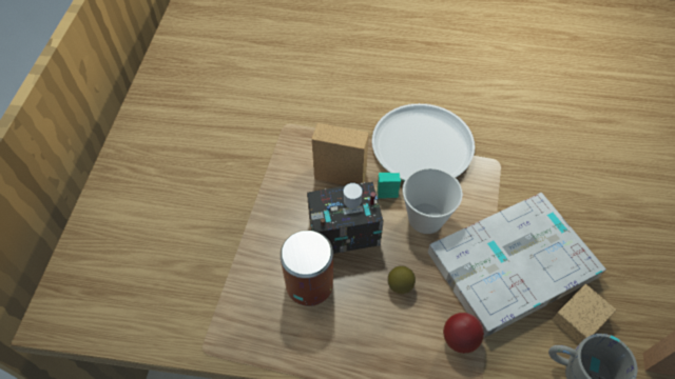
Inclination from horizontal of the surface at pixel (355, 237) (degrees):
90
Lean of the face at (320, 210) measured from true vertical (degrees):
90
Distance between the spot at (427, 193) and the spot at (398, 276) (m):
0.169
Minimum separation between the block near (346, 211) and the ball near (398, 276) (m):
0.054
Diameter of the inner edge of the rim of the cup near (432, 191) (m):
0.087
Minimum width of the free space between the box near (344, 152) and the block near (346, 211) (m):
0.040
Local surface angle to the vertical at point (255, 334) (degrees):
90
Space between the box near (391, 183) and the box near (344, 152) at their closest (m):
0.025
